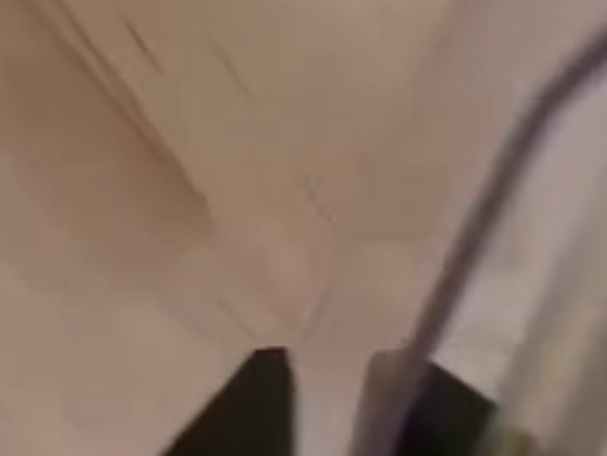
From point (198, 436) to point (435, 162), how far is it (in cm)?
8.6

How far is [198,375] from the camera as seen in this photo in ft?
0.53

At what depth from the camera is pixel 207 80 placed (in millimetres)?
150

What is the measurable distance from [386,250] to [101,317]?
4.7 cm

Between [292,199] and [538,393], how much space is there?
5.4cm

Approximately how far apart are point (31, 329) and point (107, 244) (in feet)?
0.06

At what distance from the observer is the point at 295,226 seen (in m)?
0.16

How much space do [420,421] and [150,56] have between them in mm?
82

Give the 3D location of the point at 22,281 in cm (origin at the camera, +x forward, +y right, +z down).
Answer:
(15.4, -4.5, 0.8)

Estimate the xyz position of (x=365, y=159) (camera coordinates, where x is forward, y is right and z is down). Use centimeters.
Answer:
(15.6, 1.0, -1.1)

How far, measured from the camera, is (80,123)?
149 millimetres

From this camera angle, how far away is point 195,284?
0.516 ft

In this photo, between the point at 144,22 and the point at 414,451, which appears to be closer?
the point at 414,451

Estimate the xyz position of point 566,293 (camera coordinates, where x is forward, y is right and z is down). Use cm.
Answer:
(16.4, 4.3, 1.1)

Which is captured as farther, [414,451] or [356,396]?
[356,396]

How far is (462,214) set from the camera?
0.16 m

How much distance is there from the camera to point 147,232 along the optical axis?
15.4cm

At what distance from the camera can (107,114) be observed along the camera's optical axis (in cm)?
14.9

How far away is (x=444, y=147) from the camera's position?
156 mm

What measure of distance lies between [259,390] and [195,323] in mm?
68
